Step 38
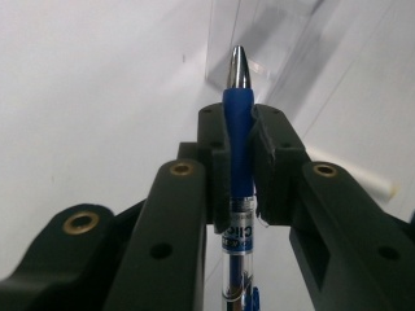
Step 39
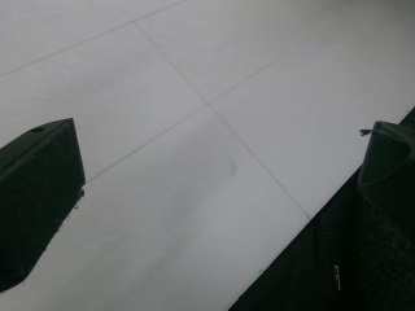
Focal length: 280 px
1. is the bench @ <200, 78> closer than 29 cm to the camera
Yes.
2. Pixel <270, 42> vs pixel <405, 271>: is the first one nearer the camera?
No.
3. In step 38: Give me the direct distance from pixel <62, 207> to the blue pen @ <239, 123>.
14.6 cm.
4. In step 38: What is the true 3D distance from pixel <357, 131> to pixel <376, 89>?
5.4 cm.
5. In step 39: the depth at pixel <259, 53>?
23.8 cm.
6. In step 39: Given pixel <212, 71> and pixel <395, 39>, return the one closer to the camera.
Pixel <212, 71>.
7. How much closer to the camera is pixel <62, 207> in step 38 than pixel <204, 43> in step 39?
3.7 cm.
